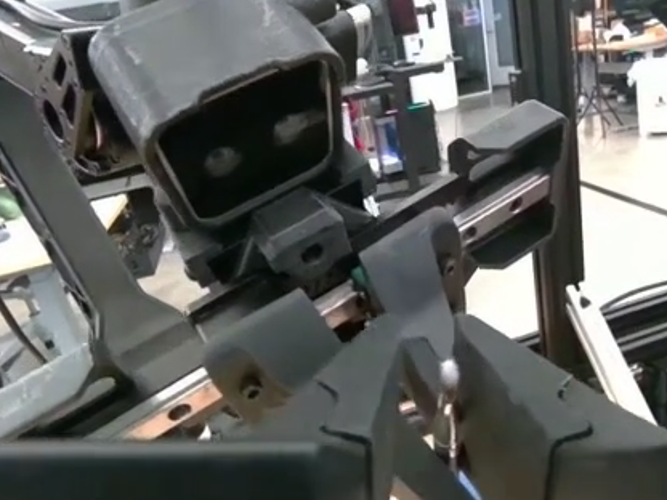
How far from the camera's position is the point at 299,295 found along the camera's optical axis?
0.128 m

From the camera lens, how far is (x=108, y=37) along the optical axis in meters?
0.122

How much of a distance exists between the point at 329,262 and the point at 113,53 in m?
0.073

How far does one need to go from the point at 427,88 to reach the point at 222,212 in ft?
15.124

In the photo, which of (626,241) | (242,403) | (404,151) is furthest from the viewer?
(404,151)

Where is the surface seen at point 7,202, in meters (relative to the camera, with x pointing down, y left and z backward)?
(-0.196, 1.345, -2.268)

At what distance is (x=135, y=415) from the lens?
0.141 metres

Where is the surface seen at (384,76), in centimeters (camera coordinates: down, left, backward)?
(-122.6, -36.1, -363.9)

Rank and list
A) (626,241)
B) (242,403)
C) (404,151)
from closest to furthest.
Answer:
(242,403) → (626,241) → (404,151)

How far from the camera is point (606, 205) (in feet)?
10.114

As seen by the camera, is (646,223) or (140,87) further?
(646,223)

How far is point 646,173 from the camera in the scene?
11.058 feet

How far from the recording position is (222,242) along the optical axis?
14.6 cm

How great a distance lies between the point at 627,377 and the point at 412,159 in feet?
11.328

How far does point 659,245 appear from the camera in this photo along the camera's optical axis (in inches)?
97.10

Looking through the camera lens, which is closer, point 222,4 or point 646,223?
point 222,4

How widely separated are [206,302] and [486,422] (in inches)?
3.35

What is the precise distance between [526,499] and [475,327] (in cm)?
3.4

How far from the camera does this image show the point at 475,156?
157 millimetres

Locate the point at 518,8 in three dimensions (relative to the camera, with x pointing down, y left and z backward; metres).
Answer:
(-0.176, -0.135, -0.366)

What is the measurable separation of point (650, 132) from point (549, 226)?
471.6cm

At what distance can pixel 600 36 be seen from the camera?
4493 mm

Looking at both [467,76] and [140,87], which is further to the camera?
[467,76]
